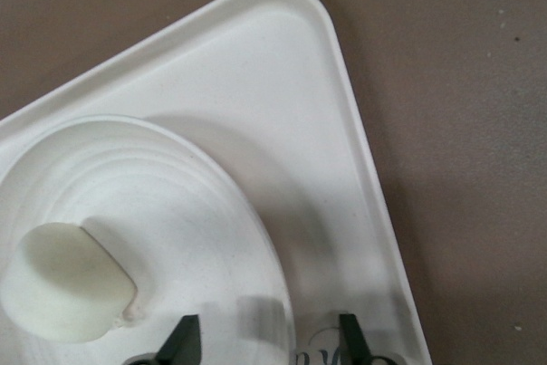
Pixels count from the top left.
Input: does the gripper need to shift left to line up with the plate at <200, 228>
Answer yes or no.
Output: Yes
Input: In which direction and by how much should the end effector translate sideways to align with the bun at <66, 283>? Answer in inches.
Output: 3.7 left
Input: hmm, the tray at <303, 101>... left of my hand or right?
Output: right
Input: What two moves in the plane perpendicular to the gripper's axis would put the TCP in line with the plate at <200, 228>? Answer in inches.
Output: 1.4 left and 1.8 up
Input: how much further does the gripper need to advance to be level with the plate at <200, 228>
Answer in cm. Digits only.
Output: 1.6
